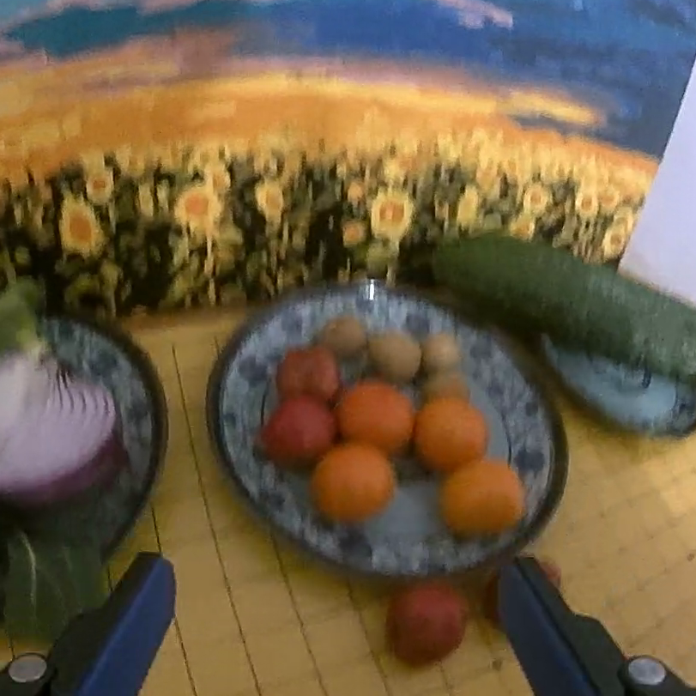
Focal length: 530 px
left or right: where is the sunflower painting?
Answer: left
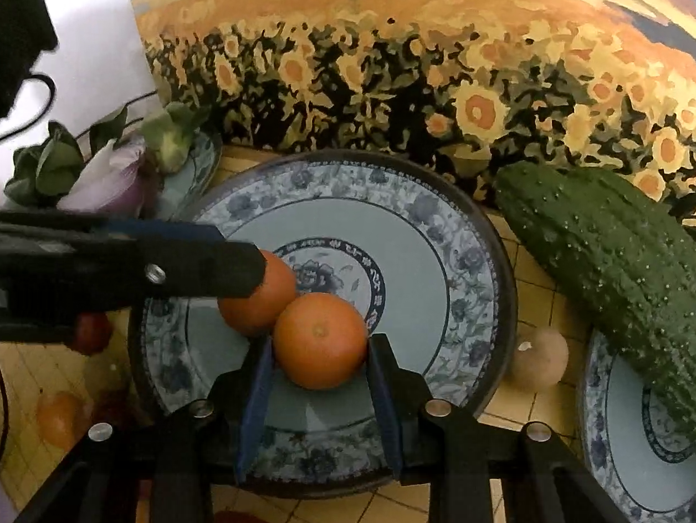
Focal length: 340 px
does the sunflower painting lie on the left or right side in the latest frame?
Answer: right
